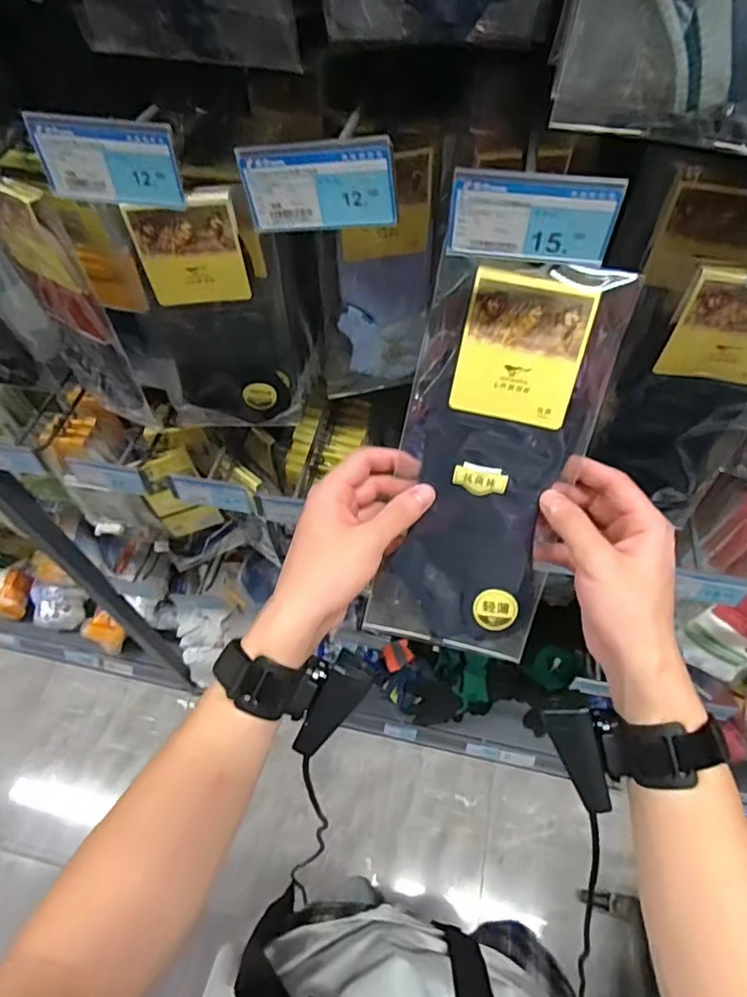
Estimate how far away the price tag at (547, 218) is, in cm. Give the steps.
Endpoints: (450, 205), (617, 220)
Physical span ≈ 8.5 cm
Apparent span = √((617 - 450)² + (220 - 205)²) = 168 px
Focal length ≈ 570 px
Depth = focal length × physical span / apparent span = 570 × 8.5 / 168 = 28.8 cm
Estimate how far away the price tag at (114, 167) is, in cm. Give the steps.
Endpoints: (23, 114), (184, 207)
Physical span ≈ 10.3 cm
Apparent span = √((184 - 23)² + (207 - 114)²) = 186 px
Depth = focal length × physical span / apparent span = 570 × 10.3 / 186 = 31.6 cm
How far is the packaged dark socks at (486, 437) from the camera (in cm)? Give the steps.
Endpoints: (550, 264), (429, 642)
Physical span ≈ 27.5 cm
Apparent span = √((550 - 429)² + (642 - 264)²) = 397 px
Depth = focal length × physical span / apparent span = 570 × 27.5 / 397 = 39.5 cm
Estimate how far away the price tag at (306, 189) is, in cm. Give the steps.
Endpoints: (246, 193), (394, 180)
Physical span ≈ 7.9 cm
Apparent span = √((394 - 246)² + (193 - 180)²) = 149 px
Depth = focal length × physical span / apparent span = 570 × 7.9 / 149 = 30.2 cm
